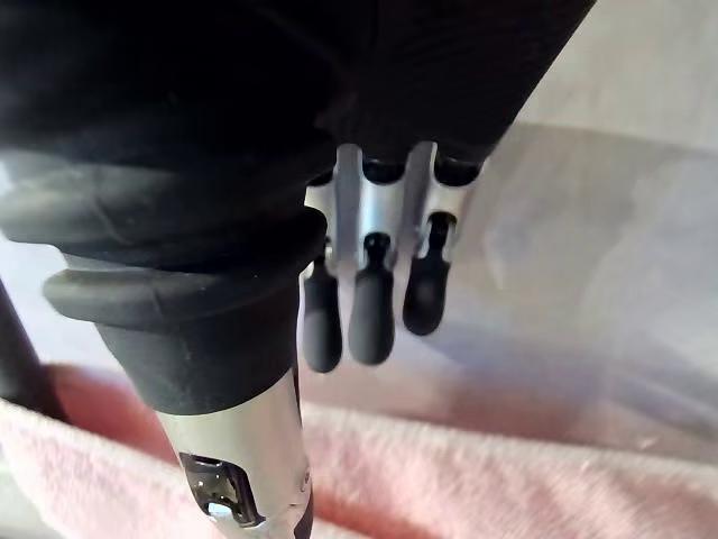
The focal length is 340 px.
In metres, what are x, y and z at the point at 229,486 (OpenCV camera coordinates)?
(-0.029, 0.050, 0.082)

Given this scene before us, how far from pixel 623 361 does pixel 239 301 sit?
13.6cm

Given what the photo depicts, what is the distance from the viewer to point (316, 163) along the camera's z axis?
0.205 feet

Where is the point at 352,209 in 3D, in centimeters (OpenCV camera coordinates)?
(0.1, -2.5, 11.7)

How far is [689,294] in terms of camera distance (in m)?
0.108

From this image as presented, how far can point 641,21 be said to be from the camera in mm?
80

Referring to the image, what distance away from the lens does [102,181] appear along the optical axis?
48 millimetres

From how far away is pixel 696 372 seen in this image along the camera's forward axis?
119 millimetres

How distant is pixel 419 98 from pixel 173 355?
67 mm

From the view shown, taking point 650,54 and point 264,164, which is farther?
point 650,54

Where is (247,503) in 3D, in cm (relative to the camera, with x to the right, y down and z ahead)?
(-2.6, 5.6, 8.6)

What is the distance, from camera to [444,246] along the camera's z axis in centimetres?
11.6

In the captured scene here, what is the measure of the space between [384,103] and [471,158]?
0.100 ft

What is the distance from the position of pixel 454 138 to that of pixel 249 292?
2.19 inches

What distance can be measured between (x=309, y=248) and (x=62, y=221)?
0.039m

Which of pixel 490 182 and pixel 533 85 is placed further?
pixel 490 182

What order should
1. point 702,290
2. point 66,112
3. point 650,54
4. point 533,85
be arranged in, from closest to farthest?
1. point 66,112
2. point 533,85
3. point 650,54
4. point 702,290

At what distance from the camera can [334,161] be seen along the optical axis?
68 mm

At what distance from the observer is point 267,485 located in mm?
87

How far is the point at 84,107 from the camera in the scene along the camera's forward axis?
0.131ft

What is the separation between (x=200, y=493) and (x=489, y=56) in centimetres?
11.0

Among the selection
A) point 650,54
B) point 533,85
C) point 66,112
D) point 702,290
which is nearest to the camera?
point 66,112

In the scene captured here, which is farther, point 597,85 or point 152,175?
point 597,85
